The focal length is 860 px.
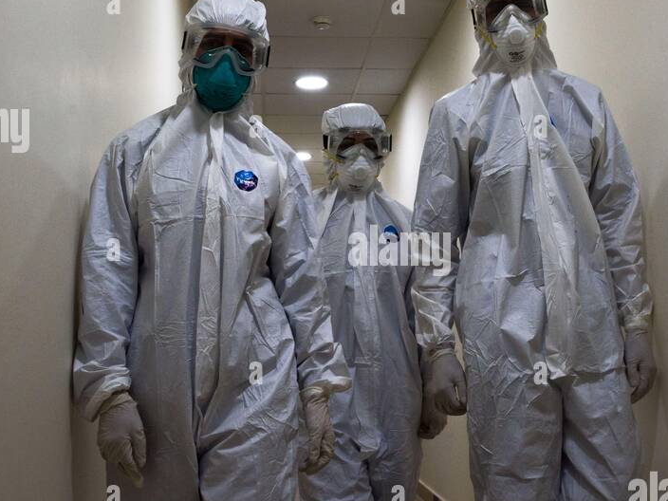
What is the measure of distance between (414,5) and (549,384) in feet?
9.48

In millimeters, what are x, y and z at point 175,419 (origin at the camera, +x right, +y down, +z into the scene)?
(-298, 320, 1640)

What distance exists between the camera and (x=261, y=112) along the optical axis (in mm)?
6013

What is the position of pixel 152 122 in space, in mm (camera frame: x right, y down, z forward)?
(-383, -269, 1887)

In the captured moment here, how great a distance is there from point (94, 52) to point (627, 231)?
1292 mm

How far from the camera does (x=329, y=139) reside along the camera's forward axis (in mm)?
2834

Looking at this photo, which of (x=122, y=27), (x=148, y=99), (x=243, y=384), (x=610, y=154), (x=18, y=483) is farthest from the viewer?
(x=148, y=99)

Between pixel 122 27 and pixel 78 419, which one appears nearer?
pixel 78 419

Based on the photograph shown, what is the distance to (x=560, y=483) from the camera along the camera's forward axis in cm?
184

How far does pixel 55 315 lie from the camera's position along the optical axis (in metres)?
1.64

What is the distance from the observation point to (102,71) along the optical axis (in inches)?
84.1

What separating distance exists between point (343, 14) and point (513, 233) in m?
2.75

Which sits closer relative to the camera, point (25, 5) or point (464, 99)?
point (25, 5)

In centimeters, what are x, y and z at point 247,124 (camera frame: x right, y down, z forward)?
(-19, -28, 194)

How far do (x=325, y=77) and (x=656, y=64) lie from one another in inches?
129

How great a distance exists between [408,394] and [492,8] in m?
1.07

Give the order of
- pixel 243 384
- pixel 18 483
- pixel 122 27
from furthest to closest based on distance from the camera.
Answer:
1. pixel 122 27
2. pixel 243 384
3. pixel 18 483

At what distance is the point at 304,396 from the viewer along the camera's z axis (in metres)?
1.82

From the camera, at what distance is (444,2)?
4269 mm

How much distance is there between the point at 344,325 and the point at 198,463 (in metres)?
0.90

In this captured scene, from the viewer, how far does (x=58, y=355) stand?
1.65 meters

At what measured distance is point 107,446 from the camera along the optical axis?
1615 millimetres

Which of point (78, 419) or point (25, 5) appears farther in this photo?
point (78, 419)
